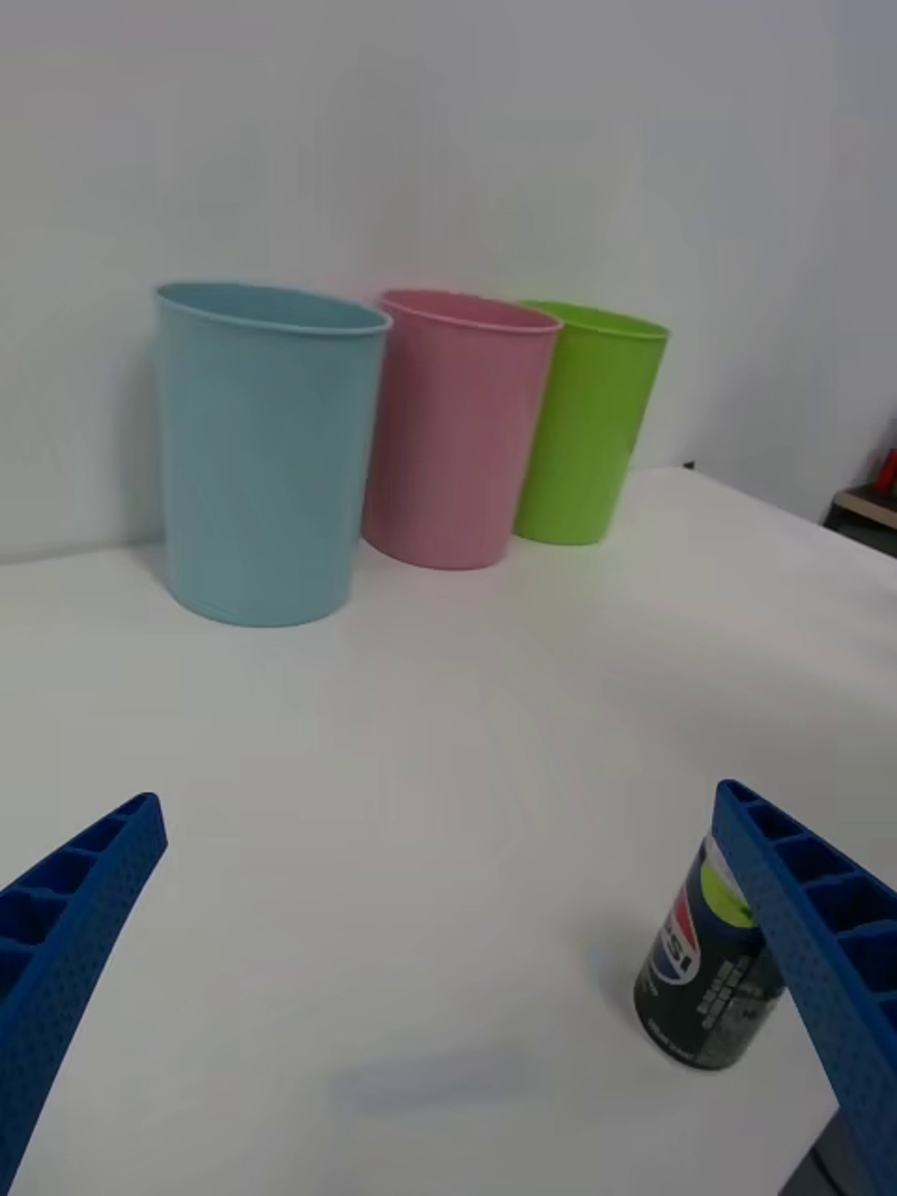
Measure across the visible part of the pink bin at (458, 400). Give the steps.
Physical span: about 27.0 cm
Edge pixels: (415, 564), (474, 296)
Span in pixels = sqrt((474 - 415)^2 + (564 - 296)^2) = 274 px
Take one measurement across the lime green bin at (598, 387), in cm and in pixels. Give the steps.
Physical span: about 26.0 cm
Edge pixels: (580, 543), (598, 310)
Span in pixels = sqrt((598 - 580)^2 + (543 - 310)^2) = 234 px
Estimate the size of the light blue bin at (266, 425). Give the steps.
Physical span: about 26.4 cm
Edge pixels: (273, 288), (273, 625)
Span in pixels = 625 - 288 = 337 px
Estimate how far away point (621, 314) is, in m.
0.799
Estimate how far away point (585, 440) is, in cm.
71.7
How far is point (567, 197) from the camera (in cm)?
74.8
